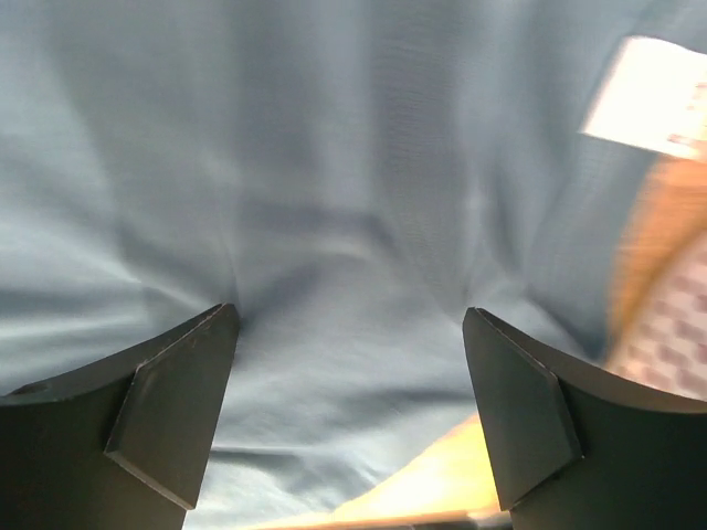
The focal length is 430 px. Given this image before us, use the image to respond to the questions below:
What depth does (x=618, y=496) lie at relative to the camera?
6.6cm

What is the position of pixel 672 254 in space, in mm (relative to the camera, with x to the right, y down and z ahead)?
(121, -4, 163)

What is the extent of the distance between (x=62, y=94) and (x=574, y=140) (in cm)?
14.9

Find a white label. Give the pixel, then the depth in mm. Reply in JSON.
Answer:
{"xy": [652, 99], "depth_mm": 129}

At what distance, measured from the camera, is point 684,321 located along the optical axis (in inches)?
5.89

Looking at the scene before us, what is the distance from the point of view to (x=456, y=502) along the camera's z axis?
0.253 meters

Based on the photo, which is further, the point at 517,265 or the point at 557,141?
the point at 517,265

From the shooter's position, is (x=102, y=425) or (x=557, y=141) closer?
(x=102, y=425)

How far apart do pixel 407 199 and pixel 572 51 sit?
62 mm

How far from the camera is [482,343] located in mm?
130

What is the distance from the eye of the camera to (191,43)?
0.111 meters

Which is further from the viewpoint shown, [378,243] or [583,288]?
[583,288]

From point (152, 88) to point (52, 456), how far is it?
0.093 meters

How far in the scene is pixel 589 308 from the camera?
17.6 centimetres

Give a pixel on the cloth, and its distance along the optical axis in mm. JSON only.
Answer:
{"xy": [331, 166], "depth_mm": 133}

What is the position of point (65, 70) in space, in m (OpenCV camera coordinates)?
(-0.075, -0.051, 0.111)

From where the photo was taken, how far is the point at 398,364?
0.185 m

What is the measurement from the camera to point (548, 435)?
85 millimetres

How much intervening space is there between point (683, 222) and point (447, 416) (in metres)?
0.126
